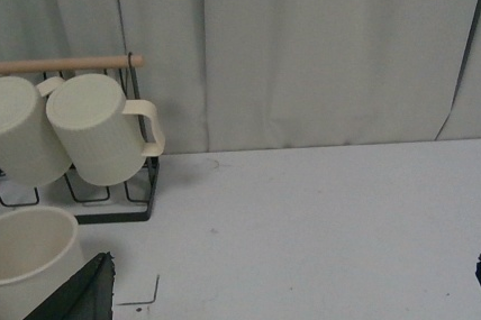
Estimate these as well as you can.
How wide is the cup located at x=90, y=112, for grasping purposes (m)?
~0.094 m.
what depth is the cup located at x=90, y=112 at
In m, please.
~0.421 m.
